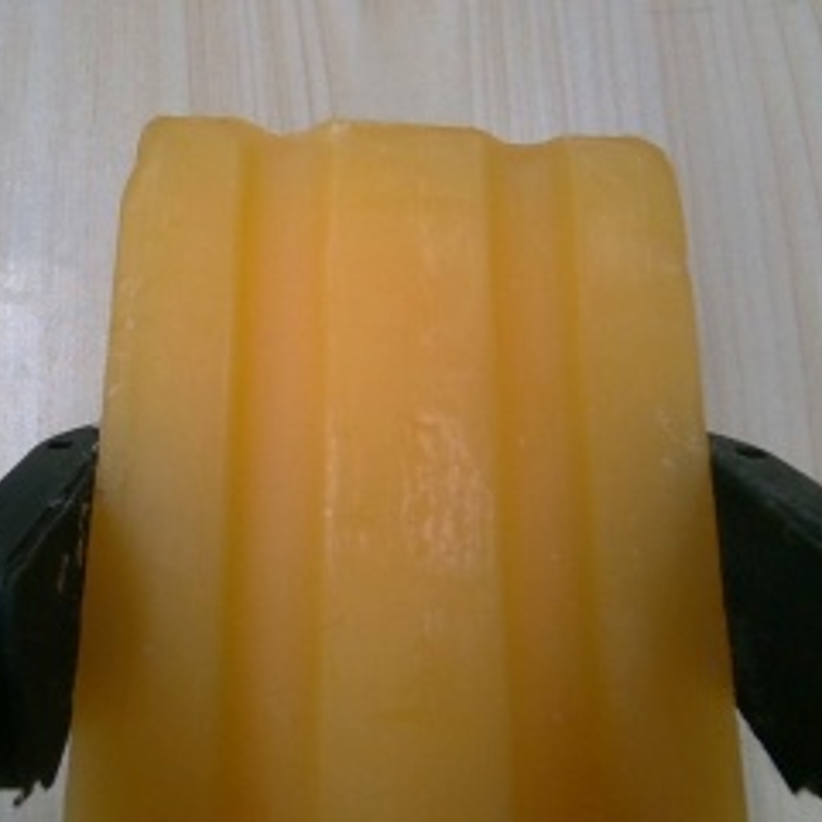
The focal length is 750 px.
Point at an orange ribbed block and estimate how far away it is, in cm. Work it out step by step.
Location: (405, 638)
Endpoints: (101, 470), (707, 470)
Size in the image = 707 - 101 = 606 px
True size ~ 6.6 cm
Depth = focal length * true size / size in the image = 750 * 6.6 / 606 = 8.2 cm
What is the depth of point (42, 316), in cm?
18.9
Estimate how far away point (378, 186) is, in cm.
8.5
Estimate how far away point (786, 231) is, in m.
0.20
